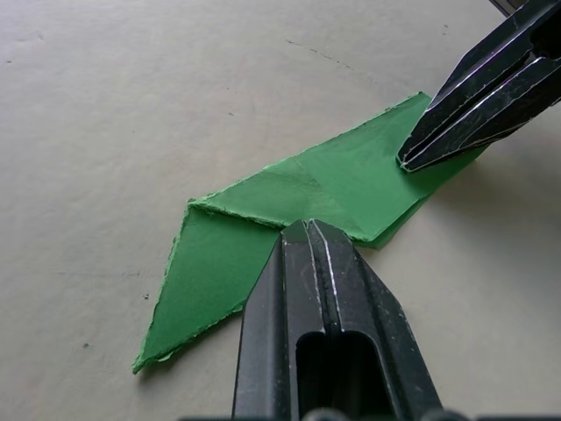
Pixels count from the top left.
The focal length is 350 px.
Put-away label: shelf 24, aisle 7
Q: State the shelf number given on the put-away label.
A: The label gives shelf 24.
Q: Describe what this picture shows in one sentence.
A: A folded green sheet lies on a pale grey surface, with one dark gripper in front of it at the bottom and another reaching over it from the upper right.
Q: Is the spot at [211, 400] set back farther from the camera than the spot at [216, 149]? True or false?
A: False
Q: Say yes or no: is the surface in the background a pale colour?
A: Yes, the surface is pale grey.
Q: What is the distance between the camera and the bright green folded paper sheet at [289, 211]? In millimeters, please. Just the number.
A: 105
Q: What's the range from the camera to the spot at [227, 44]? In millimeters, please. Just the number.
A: 140
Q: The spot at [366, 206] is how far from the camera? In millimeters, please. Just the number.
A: 117
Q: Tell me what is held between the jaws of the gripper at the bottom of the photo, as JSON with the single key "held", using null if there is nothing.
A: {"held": null}
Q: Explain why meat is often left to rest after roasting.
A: Resting lets the juices settle back through the meat, so less runs out when it is carved.
